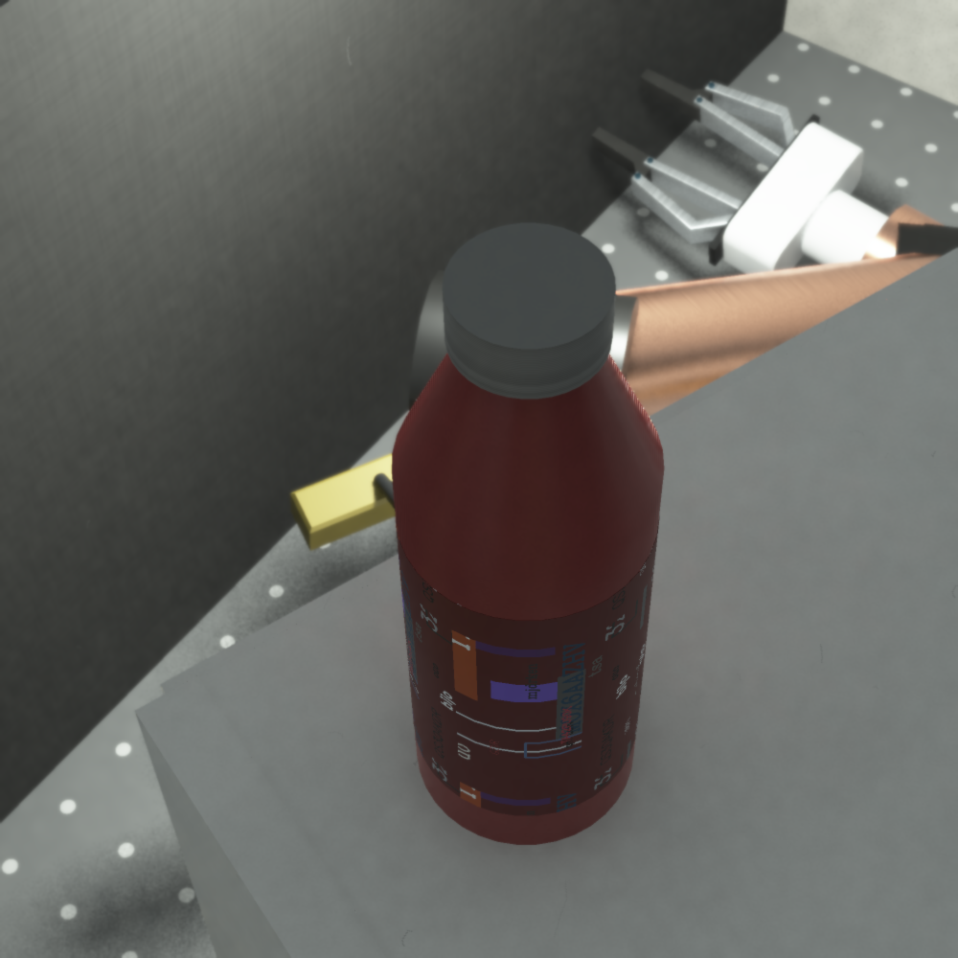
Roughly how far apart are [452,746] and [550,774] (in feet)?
0.073

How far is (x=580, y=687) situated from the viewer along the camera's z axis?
370 millimetres

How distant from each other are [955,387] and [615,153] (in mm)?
821

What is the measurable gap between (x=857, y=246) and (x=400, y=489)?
0.937 meters

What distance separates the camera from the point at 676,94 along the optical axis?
1305 mm

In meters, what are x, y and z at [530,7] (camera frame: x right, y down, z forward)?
(0.034, -0.309, 1.177)

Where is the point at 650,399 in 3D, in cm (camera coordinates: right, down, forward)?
(9.5, -4.4, 99.5)

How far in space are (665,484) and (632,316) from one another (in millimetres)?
470

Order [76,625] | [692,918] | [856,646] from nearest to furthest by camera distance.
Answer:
[692,918], [856,646], [76,625]

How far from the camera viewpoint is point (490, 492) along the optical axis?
1.069 feet

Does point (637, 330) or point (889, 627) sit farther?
point (637, 330)

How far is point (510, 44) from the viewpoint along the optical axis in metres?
1.179

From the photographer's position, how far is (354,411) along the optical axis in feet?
4.091

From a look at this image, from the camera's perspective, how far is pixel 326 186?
107.5cm

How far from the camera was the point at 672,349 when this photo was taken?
995 millimetres

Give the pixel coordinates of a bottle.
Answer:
[527, 541]

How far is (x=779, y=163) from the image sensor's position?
125.3 centimetres

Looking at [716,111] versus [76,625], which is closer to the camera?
[76,625]
